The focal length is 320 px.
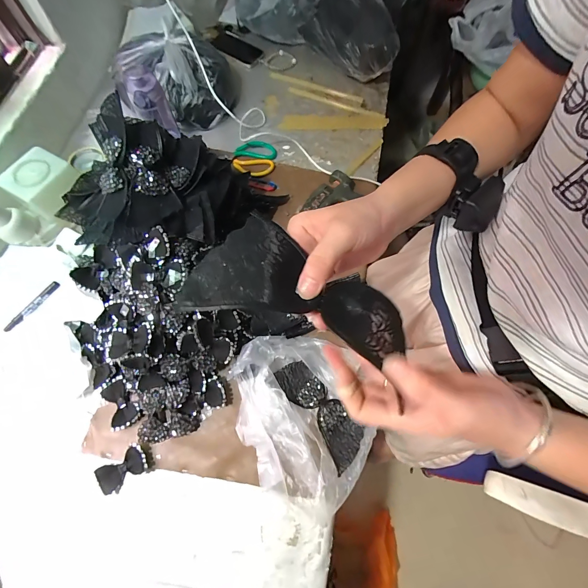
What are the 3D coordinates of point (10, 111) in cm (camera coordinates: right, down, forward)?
(-62.7, -40.5, 70.2)

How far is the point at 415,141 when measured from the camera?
1.392 metres

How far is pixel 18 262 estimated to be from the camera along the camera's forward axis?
621mm

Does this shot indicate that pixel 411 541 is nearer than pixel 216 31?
No

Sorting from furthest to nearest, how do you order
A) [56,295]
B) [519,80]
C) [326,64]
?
[326,64] → [56,295] → [519,80]

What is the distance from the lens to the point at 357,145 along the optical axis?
2.686 ft

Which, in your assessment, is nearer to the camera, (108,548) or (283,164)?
(108,548)

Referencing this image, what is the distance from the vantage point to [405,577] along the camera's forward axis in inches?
42.22

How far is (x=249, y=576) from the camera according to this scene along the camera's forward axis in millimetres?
506

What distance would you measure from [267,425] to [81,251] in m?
0.552

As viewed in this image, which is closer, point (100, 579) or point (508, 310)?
point (508, 310)

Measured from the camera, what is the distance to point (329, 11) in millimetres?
847

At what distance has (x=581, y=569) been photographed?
1.032m

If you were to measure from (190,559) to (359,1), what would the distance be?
1273 millimetres

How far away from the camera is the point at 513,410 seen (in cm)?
22.5

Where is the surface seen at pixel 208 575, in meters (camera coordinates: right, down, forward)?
(-0.136, 0.446, 0.502)

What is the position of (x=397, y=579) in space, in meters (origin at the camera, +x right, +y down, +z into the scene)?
(0.351, 0.966, 1.071)

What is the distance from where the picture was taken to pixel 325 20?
839mm

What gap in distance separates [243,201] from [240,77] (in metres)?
0.452

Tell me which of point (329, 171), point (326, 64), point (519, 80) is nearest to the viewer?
point (519, 80)

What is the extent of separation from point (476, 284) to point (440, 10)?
4.053 ft

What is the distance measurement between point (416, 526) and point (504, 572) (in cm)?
30.0

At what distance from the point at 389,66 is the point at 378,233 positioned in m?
0.789
